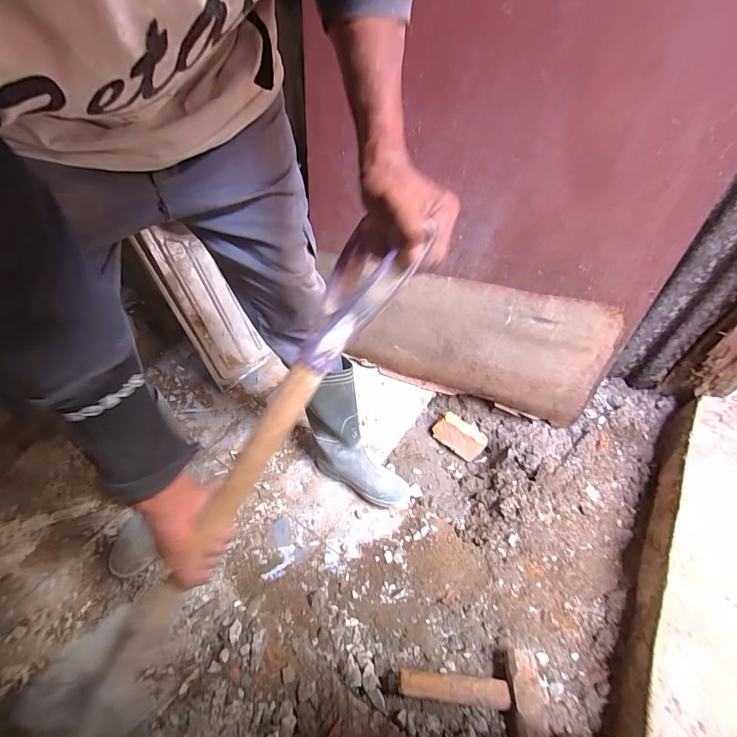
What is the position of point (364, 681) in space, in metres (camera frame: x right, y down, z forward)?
(-0.008, 0.558, 0.652)

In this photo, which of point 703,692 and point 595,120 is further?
point 595,120

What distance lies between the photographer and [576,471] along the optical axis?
946 mm

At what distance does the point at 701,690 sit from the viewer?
1.883 ft

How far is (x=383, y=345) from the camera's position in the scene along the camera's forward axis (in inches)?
44.45

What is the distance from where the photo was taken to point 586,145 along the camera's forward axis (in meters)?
0.730

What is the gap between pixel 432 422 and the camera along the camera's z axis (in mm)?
1212

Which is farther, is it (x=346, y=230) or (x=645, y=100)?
(x=346, y=230)

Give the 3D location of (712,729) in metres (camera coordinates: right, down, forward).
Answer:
(0.478, 0.506, 0.540)

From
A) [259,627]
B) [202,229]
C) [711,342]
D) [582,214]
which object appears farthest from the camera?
[711,342]

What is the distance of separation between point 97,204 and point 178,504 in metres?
0.345

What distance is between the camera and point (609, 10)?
624 millimetres

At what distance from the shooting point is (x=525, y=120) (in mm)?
743

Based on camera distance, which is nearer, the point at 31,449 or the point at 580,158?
the point at 580,158

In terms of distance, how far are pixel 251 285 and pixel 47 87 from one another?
1.348ft

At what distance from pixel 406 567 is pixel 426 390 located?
1.680 ft

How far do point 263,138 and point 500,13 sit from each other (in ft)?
1.592

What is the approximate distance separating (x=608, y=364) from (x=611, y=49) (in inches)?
23.03

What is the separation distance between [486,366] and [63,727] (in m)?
1.053

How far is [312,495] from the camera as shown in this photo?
923mm

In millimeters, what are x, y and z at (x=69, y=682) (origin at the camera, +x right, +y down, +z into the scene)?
(-474, 499, 551)

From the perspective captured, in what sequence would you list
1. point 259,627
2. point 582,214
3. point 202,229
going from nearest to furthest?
1. point 202,229
2. point 259,627
3. point 582,214

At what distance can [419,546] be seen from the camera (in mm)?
856
